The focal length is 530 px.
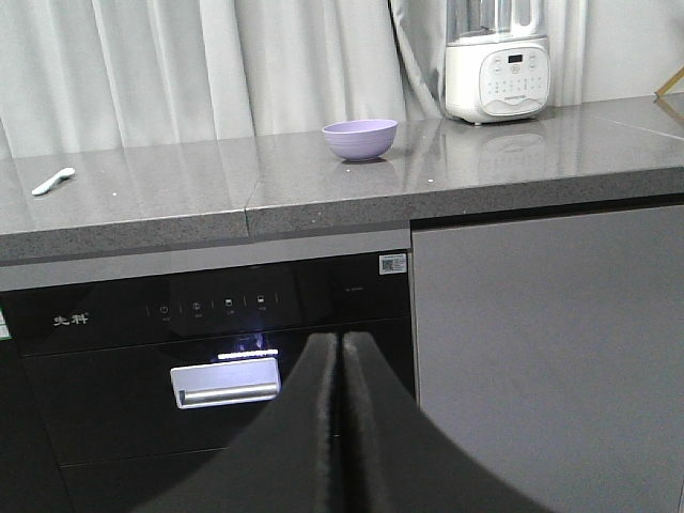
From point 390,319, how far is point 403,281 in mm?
65

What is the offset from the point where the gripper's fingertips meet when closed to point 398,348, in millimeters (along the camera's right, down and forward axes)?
(88, 141, 720)

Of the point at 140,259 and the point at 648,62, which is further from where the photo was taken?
the point at 648,62

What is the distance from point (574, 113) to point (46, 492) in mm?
1268

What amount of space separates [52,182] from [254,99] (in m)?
0.524

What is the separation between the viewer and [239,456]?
0.071 m

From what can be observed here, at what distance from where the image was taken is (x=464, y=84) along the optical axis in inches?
45.40

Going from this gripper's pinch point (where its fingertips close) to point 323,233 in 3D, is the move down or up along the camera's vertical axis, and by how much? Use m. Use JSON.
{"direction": "up", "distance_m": 0.039}

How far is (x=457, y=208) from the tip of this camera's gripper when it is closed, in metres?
0.646

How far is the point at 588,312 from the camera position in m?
0.820

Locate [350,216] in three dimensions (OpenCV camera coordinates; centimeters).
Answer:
(1.1, -3.2, 74.1)

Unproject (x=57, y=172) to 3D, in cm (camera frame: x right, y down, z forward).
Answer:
(-58.5, -13.9, 111.1)

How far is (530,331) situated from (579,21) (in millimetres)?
821

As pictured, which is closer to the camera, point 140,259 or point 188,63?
point 140,259

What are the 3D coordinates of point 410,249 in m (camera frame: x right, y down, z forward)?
(0.101, 0.014, 0.787)

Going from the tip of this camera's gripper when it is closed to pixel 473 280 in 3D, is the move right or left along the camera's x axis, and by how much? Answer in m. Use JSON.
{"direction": "right", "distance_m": 0.195}

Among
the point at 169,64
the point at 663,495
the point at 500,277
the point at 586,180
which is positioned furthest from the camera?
the point at 169,64

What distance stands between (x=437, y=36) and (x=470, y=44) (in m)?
0.202

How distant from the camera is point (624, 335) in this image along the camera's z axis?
836mm

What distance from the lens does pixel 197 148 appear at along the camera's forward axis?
1.244m

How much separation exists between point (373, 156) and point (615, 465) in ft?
2.230

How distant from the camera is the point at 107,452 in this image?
2.907 ft

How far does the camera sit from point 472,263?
2.579 ft

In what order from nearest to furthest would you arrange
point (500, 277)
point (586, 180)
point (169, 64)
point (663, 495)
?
point (586, 180) < point (500, 277) < point (663, 495) < point (169, 64)

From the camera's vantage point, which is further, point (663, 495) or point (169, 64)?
point (169, 64)

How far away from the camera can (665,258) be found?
2.592 feet

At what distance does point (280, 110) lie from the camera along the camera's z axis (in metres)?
1.335
